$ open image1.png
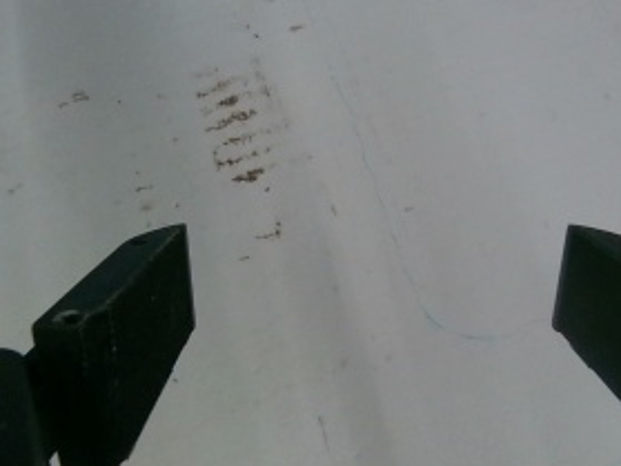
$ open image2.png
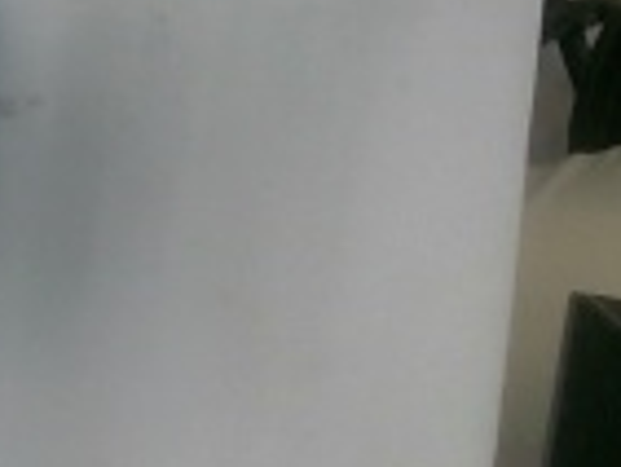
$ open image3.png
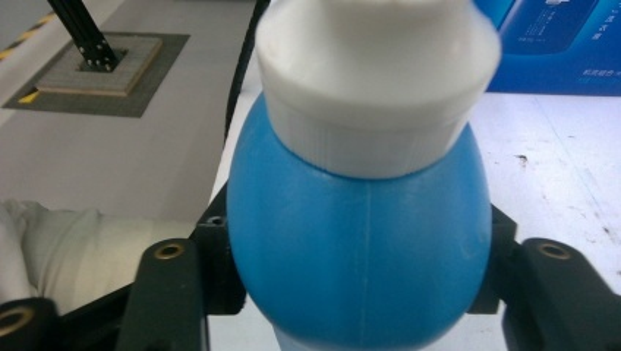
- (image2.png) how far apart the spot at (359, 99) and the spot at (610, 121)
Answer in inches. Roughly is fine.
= 13
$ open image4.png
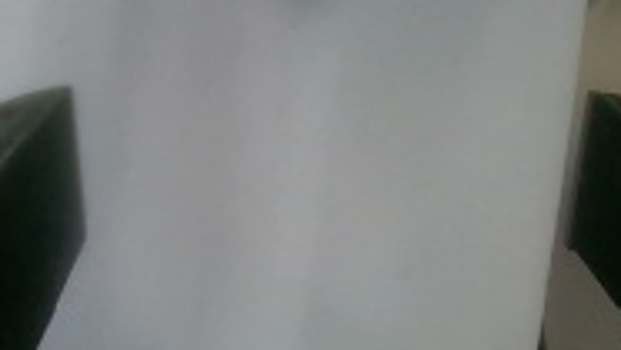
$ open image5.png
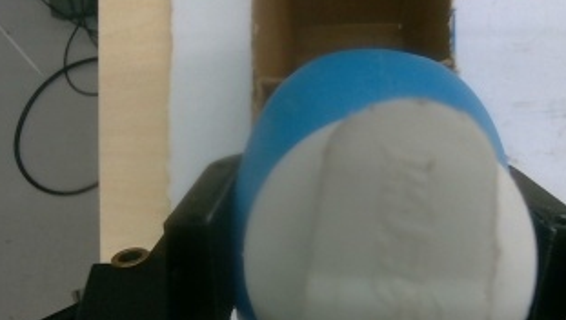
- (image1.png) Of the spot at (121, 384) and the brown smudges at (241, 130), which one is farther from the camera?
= brown smudges at (241, 130)
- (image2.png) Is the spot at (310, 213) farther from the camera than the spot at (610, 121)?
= no
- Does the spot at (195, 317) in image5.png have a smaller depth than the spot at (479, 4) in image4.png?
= yes
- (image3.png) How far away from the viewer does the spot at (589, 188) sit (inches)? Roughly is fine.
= 10
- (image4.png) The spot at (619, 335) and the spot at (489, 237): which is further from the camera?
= spot at (619, 335)
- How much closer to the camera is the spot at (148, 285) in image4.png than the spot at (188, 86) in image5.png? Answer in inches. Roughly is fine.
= 3
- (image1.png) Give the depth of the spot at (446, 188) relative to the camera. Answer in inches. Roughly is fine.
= 10
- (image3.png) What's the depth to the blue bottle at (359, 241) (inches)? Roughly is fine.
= 2
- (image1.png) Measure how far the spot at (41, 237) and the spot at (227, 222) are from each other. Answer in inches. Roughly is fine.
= 4
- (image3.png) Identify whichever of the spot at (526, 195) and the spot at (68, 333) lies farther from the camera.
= spot at (526, 195)
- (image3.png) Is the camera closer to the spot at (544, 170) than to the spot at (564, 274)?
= no
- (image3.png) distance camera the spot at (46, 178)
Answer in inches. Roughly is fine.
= 42
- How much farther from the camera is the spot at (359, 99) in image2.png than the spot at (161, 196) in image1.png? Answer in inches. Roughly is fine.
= 2
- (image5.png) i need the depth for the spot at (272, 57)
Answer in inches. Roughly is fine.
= 9
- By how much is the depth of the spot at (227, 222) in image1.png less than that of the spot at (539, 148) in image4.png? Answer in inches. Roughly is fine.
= 2
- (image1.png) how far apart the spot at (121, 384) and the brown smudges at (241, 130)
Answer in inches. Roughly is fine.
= 8
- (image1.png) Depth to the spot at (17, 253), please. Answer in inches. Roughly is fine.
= 10
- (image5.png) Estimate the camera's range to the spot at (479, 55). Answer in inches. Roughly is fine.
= 13
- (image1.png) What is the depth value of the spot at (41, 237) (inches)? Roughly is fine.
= 10
